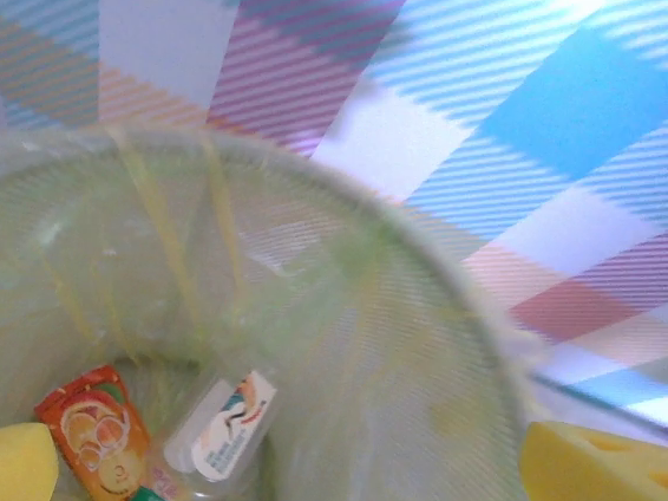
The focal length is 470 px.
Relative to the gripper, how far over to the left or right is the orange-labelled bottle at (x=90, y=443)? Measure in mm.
Around 138 millimeters left.
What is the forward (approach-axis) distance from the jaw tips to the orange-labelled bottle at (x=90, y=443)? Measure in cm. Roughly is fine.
Approximately 17 centimeters.
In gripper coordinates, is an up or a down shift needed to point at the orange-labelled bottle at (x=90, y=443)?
Shift down.
